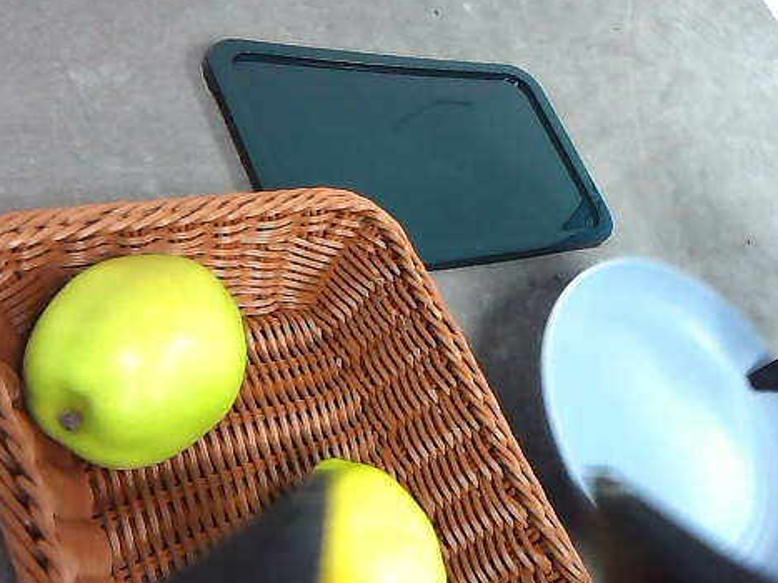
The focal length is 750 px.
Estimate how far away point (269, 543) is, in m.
0.100
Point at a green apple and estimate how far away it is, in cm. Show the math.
Location: (137, 348)
Edge pixels: (56, 438), (217, 278)
Apparent size = √((217 − 56)² + (438 − 278)²) = 227 px
Physical size ≈ 7.8 cm
Depth = focal length × physical size / apparent size = 750 × 7.8 / 227 = 25.8 cm
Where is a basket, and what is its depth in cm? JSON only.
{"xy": [362, 372], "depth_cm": 37.3}
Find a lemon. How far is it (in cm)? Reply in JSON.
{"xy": [380, 580], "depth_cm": 27.6}
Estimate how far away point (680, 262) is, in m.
0.601
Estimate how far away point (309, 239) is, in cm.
35.8
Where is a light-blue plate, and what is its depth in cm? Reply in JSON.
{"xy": [652, 398], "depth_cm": 49.6}
